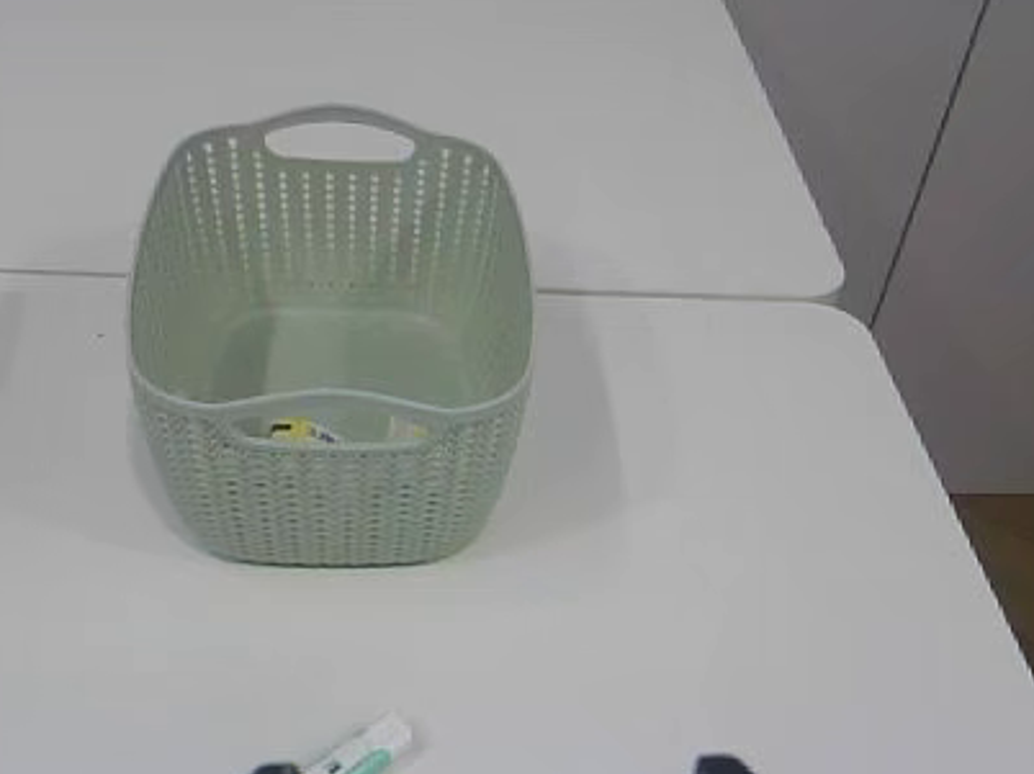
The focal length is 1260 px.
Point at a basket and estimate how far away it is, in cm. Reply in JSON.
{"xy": [333, 309], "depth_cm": 62.9}
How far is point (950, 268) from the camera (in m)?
1.40
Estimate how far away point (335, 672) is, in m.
0.47
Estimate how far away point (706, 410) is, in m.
0.60
